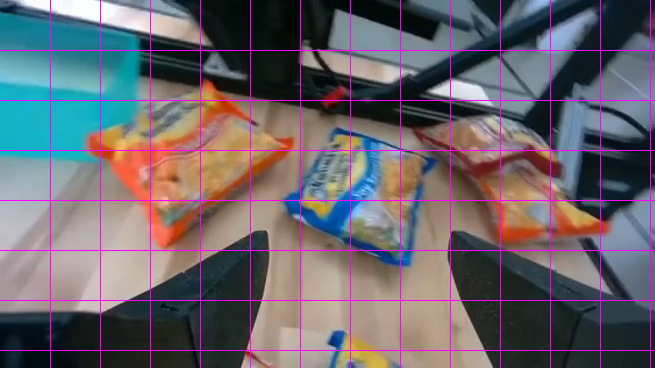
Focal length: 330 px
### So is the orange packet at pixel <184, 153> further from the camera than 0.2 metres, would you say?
Yes

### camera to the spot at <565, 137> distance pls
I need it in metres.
0.402 metres

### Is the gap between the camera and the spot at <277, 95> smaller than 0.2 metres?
No

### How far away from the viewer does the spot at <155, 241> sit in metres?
0.251 metres

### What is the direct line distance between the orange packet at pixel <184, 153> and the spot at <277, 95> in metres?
0.171 metres

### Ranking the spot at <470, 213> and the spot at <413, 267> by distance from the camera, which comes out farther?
The spot at <470, 213>

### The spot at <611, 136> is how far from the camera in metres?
0.507 metres

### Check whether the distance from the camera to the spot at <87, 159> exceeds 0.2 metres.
Yes

